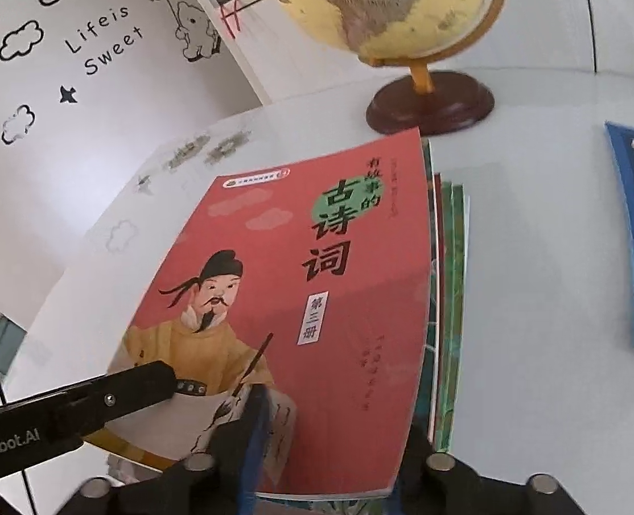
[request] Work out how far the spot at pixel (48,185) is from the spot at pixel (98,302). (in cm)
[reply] ~115.6 cm.
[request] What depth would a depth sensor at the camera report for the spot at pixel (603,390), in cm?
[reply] ~11.7 cm.
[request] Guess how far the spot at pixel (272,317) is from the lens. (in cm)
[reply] ~15.3 cm.
